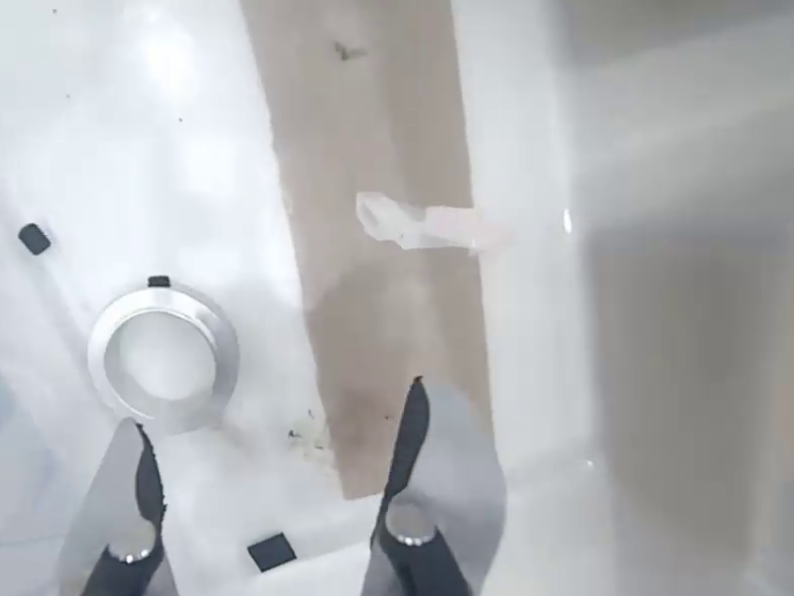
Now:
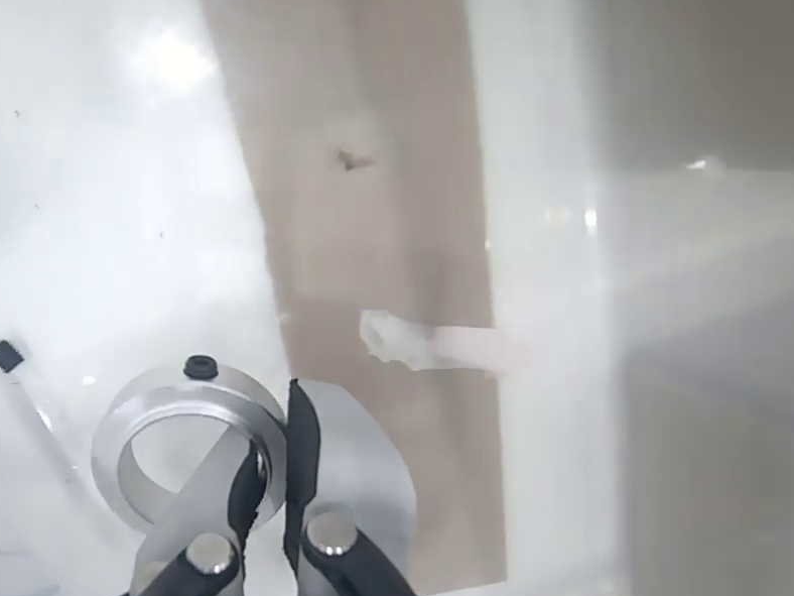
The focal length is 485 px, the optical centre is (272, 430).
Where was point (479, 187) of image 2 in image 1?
[455, 76]
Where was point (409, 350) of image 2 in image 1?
[401, 230]
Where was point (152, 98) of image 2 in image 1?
out of view
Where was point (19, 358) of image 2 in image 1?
[46, 242]
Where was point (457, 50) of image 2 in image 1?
out of view
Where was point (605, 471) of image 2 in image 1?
[579, 349]
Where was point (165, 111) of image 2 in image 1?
[185, 8]
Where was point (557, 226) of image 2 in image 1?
[523, 113]
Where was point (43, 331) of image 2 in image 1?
[68, 218]
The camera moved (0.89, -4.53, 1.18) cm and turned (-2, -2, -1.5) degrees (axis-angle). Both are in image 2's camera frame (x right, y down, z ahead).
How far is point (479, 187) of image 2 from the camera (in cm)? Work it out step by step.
Same point in image 1: (455, 76)
Lens distortion: too large to triangulate
Depth by eye ≈ 11.8 cm
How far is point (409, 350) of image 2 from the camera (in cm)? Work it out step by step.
Same point in image 1: (401, 230)
Lens distortion: small
Corrected for the turn = (401, 230) rotated by (2, 2, 1.5) degrees = (427, 211)
Parallax in y = 211 - 350 = -139 px
Pixels from centre = 211 - 430 = -219 px
Depth = (focal length · move down - pixels from centre · move ahead) / parallax = (485 · (-4.53) - (-219) · 1.18) / (-139) = (-2197.05 - (-258.42)) / (-139) = -1938.63 / (-139) = 13.9 cm
